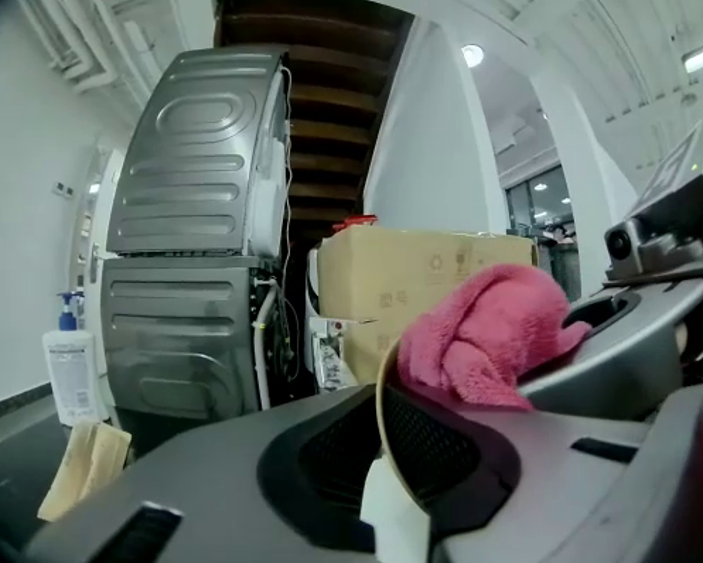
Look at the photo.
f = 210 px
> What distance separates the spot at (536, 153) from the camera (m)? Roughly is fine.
3.05 metres
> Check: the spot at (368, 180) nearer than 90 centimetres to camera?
no
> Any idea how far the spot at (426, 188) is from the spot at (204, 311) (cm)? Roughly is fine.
115 centimetres
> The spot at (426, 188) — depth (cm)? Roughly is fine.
109 centimetres
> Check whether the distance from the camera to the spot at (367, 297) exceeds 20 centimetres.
yes
